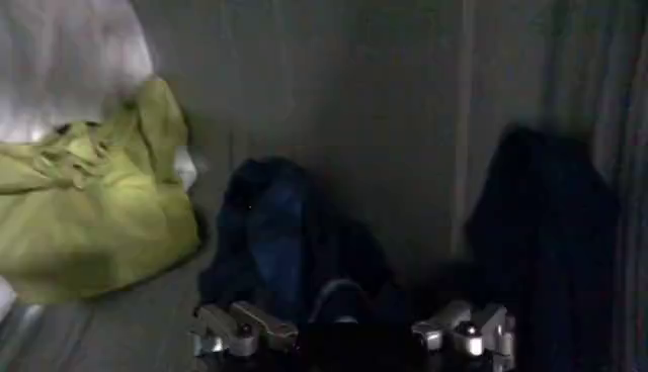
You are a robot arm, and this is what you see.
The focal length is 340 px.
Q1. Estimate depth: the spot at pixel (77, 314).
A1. Approx. 368 mm

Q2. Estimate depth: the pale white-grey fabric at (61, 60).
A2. Approx. 280 mm

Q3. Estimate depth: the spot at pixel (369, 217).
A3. Approx. 238 mm

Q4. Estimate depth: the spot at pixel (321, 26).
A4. Approx. 216 mm

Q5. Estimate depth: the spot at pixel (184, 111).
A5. Approx. 294 mm

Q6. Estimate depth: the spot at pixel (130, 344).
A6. Approx. 335 mm

